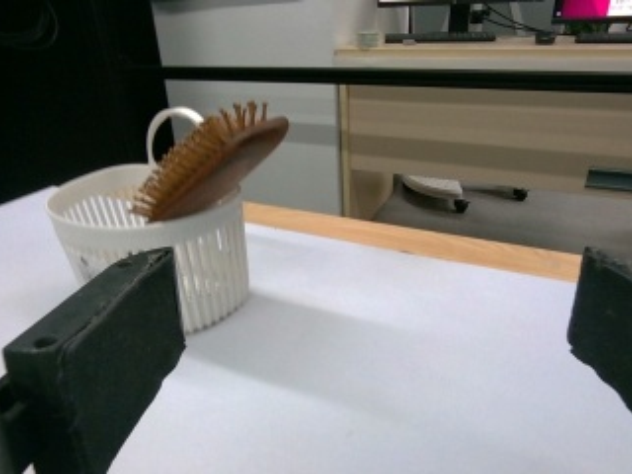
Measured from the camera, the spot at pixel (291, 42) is 1.435 m away.
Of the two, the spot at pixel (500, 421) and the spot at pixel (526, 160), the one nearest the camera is the spot at pixel (500, 421).
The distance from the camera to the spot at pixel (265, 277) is 0.413 m.
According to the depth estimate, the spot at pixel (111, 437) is 0.071 m from the camera.
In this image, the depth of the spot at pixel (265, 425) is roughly 0.262 m.
